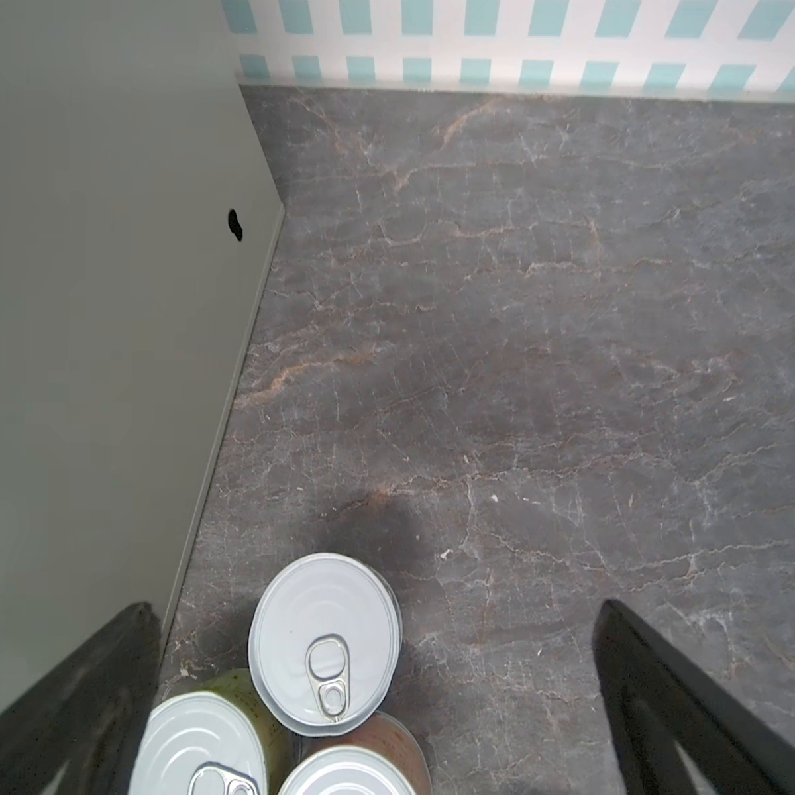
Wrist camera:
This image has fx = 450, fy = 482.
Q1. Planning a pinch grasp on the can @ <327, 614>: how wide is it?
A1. 74 mm wide.

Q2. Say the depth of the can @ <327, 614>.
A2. Roughly 227 mm from the viewpoint.

